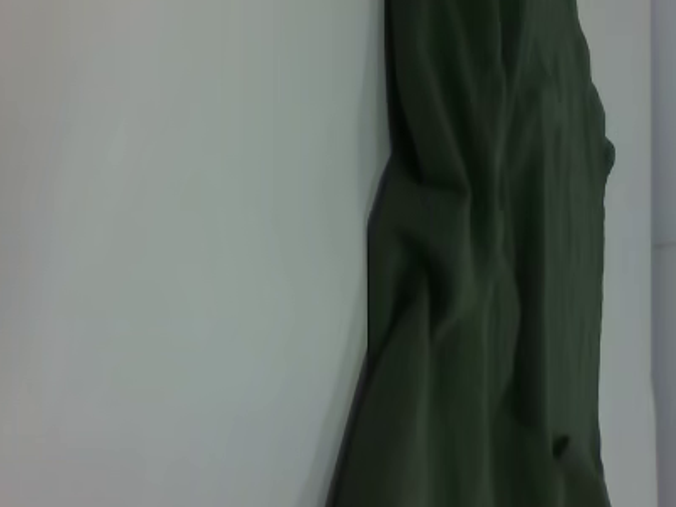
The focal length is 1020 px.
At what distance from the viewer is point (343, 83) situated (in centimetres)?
34.8

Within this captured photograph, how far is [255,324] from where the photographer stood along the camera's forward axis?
27.0 centimetres

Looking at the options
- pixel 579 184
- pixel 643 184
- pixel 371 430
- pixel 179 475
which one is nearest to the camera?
pixel 179 475

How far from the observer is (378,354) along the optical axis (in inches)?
13.50

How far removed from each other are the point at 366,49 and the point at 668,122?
969mm

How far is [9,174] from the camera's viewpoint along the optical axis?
0.613 ft

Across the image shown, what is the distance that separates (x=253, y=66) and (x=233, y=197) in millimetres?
42

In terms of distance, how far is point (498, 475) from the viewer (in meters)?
0.453

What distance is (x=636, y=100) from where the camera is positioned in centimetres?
113.3

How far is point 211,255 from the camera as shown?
25.2 cm

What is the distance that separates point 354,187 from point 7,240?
17.8 centimetres

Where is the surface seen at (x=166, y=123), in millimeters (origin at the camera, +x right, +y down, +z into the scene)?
(-40, -30, 239)

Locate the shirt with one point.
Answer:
(494, 309)

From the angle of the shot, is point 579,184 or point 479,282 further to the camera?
point 579,184

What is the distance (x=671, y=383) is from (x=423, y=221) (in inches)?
32.22

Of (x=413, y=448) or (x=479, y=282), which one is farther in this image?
(x=479, y=282)

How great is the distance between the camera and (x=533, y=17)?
0.634 metres

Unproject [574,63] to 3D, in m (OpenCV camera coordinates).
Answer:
(0.172, -0.139, 0.769)
